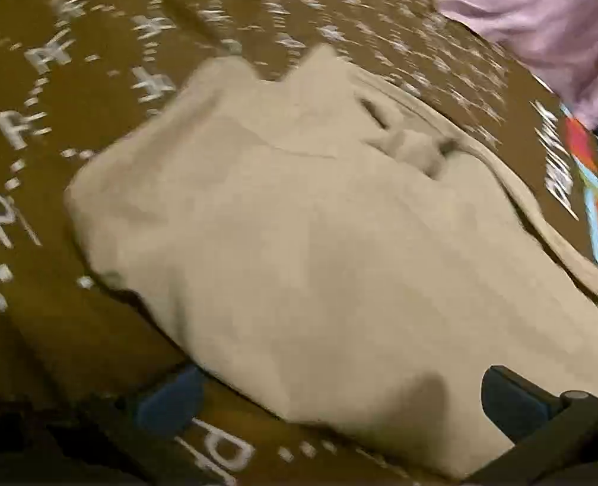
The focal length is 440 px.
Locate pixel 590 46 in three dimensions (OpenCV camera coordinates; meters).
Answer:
(0.836, -0.597, 0.991)

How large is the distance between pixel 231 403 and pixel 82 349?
0.06 meters

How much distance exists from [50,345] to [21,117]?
0.381 ft

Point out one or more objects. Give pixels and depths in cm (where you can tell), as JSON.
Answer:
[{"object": "beige garment", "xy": [337, 253]}, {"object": "brown patterned bedspread", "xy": [9, 89], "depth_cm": 17.7}]

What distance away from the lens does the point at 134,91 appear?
9.03 inches

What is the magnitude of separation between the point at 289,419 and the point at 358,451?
1.20 inches

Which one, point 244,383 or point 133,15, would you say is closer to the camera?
point 244,383

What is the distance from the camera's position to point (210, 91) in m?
0.24

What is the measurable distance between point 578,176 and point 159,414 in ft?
2.64

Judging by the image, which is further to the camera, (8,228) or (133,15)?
(133,15)

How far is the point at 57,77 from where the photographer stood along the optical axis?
203mm

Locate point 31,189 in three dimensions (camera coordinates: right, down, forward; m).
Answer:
(-0.111, -0.023, 0.157)

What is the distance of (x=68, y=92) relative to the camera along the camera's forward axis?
20.2cm

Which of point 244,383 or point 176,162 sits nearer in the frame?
point 244,383

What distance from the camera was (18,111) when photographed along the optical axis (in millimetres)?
175

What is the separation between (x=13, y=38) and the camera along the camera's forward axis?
200 mm

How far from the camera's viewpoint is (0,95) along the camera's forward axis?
0.561ft

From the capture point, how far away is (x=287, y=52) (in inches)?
14.31
